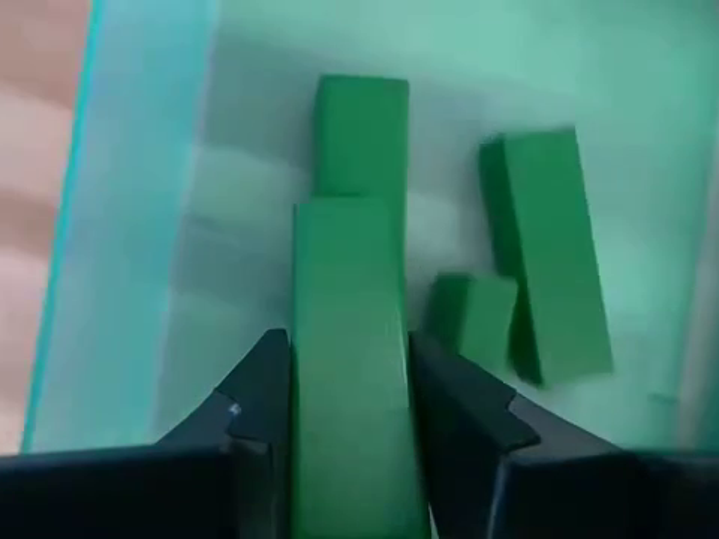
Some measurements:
Question: Give me the range from the camera to the green block at <349, 376>. Roughly is fine. Say it as you would aloud.
Answer: Nine centimetres

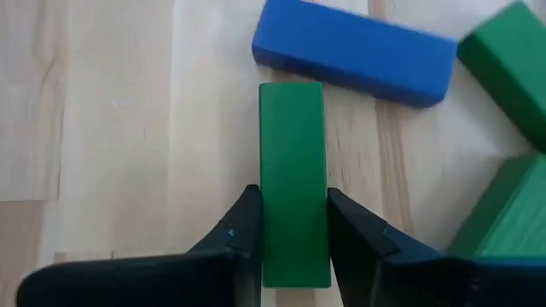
Question: Give me the range from the camera to the spot at <79, 154>. Roughly is fine. Say it as you would aloud.
Answer: Ten centimetres

